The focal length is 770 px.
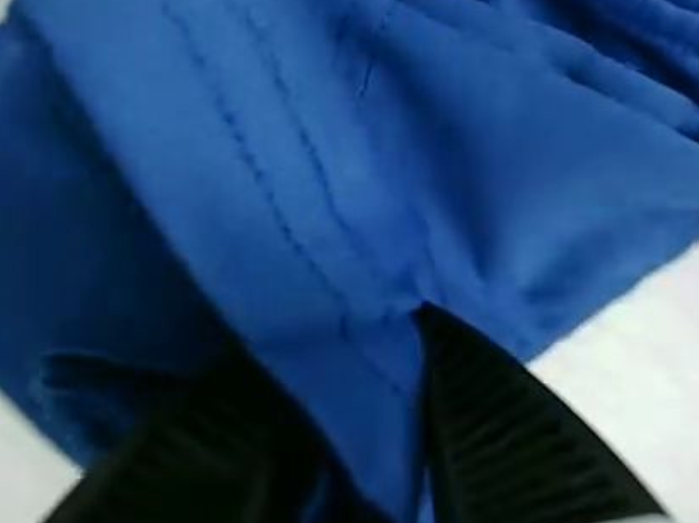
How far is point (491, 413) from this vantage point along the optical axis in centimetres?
10.2

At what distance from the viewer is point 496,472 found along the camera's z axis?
0.299ft

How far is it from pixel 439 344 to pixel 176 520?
0.155 feet

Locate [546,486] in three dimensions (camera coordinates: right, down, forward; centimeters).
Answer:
(2.2, 2.6, 8.8)

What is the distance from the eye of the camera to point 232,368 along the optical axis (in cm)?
11.3

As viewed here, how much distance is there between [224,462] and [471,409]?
0.105 ft

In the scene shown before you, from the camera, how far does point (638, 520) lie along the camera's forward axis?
82mm

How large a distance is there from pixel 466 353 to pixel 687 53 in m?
0.073

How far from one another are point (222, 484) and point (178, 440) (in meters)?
0.010

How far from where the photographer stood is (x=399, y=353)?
0.118m

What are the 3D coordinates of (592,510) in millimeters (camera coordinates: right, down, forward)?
(26, 27, 84)

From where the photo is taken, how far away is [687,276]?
0.185m

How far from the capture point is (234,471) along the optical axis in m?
0.094

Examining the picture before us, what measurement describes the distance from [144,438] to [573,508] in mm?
52

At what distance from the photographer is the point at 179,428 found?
3.96 inches

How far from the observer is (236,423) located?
102 mm

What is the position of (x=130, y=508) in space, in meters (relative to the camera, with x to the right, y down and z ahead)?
(-0.024, 0.027, 0.088)
